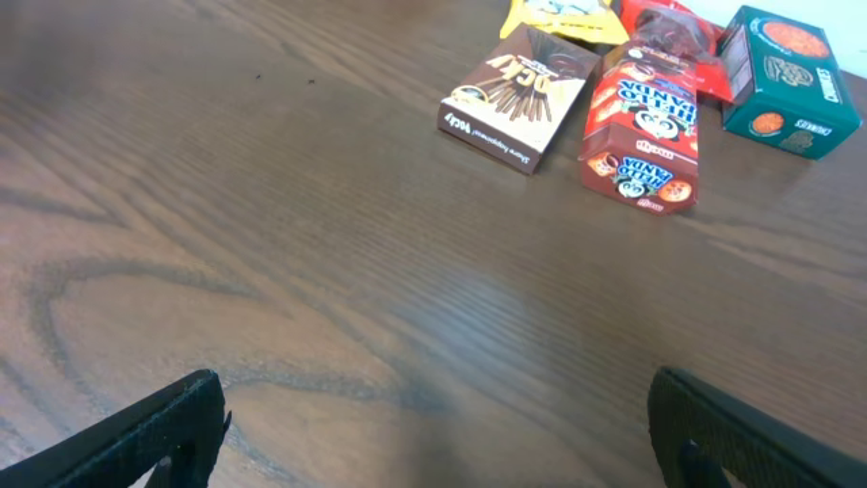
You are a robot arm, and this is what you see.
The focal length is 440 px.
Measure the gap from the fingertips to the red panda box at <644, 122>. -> 25.8 cm
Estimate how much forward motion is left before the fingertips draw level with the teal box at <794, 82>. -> 29.7 cm
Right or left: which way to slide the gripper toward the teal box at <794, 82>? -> Right
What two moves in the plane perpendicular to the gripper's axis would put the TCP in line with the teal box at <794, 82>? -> Right by 28.7 cm / up by 4.3 cm
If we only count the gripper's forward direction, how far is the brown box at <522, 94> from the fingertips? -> 25.0 cm
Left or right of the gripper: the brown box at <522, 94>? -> Right
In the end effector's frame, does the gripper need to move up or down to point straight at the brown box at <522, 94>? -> Up
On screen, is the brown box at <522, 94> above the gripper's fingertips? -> Yes
